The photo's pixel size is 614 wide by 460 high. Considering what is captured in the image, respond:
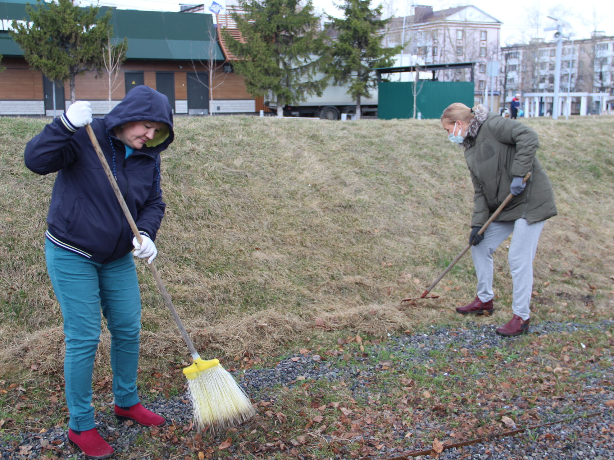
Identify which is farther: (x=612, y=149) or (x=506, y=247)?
(x=612, y=149)

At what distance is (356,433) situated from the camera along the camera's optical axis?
2999 millimetres

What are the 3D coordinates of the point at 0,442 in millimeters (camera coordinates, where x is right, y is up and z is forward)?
(-1708, -1184, 2843)

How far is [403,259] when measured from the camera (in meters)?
6.47

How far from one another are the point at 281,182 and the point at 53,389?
4.86 meters

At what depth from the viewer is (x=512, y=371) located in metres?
3.83

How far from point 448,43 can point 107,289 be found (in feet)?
174

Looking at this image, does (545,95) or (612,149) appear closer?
(612,149)

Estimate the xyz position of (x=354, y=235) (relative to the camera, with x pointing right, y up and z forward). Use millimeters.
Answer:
(637, -80, 6845)

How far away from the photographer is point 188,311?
4.79 m

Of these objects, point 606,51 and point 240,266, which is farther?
point 606,51

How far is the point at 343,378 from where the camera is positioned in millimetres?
3708

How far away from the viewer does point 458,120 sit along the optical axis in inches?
177

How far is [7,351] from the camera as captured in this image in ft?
12.5

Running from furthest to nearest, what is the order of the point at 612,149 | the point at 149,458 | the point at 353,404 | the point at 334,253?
1. the point at 612,149
2. the point at 334,253
3. the point at 353,404
4. the point at 149,458

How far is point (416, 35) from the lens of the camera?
4864 cm

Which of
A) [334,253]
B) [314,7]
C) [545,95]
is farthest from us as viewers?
[545,95]

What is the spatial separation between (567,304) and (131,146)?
15.9 feet

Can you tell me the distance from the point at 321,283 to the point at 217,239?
4.56ft

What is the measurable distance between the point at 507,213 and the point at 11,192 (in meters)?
5.33

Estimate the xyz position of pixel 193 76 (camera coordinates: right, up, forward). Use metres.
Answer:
(-5.54, 7.51, 24.78)

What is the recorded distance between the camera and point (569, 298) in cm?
570

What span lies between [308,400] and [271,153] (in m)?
5.82
